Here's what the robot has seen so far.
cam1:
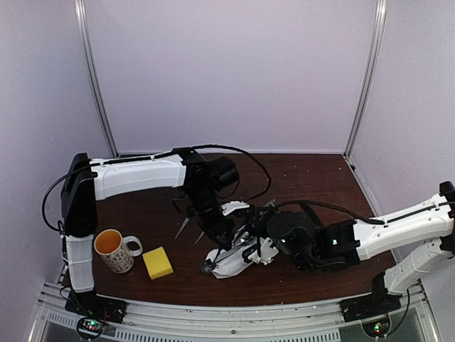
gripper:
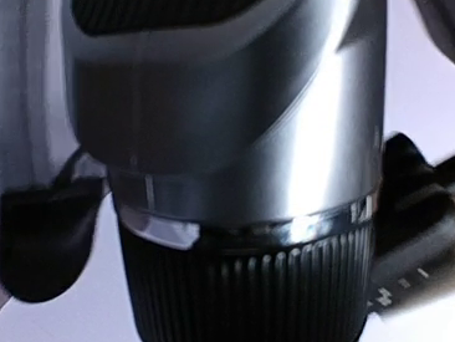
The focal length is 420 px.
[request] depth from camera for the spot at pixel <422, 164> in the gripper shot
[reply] 3.7 in
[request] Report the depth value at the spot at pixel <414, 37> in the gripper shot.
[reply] 25.6 in
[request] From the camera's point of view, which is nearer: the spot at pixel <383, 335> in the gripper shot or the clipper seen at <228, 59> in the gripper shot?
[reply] the clipper seen at <228, 59> in the gripper shot
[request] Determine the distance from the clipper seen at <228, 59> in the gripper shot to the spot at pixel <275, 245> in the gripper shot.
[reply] 0.9 in
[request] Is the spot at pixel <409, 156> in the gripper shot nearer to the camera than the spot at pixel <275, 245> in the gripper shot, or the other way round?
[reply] the spot at pixel <275, 245> in the gripper shot
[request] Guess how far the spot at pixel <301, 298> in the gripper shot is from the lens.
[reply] 2.2 in
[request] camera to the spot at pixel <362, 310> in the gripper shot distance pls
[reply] 2.5 in
